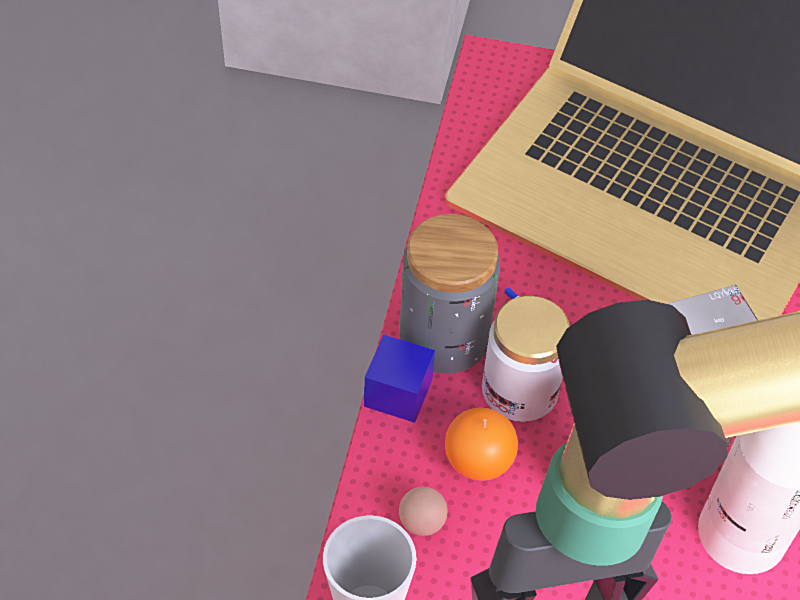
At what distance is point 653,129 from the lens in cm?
138.4

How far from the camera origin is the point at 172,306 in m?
2.065

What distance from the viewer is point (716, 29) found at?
1.354 metres

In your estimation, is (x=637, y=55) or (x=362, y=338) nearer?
(x=637, y=55)

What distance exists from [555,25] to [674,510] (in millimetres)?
1528

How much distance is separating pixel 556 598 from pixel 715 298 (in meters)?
0.280

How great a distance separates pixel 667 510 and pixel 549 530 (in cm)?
8.9

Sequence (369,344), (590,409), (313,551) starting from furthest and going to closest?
(369,344), (313,551), (590,409)

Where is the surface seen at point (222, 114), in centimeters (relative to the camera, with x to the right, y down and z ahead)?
(-31.7, -33.1, 231.9)

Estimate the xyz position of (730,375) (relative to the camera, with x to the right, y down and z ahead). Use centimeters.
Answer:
(17.7, 4.0, 69.7)

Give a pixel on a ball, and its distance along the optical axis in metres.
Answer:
[423, 511], 1.079 metres

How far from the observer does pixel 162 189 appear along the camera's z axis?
7.250 ft

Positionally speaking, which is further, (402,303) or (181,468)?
(181,468)

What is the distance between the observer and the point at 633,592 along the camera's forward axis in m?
0.875

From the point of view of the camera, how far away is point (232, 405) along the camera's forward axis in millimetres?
1959

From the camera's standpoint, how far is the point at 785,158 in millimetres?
1353

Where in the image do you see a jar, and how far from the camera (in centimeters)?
[524,358], 109.7 centimeters

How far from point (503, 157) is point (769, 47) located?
29.4 centimetres

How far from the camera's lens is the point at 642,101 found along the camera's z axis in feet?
4.608
